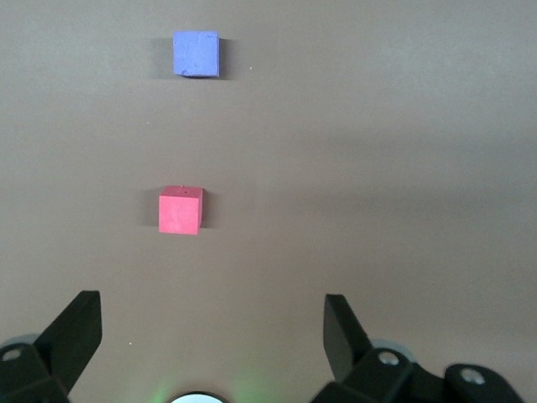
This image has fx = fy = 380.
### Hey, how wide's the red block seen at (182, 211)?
Close to 0.066m.

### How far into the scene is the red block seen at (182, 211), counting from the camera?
Somewhere near 0.575m.

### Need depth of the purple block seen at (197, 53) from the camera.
Roughly 0.526m.

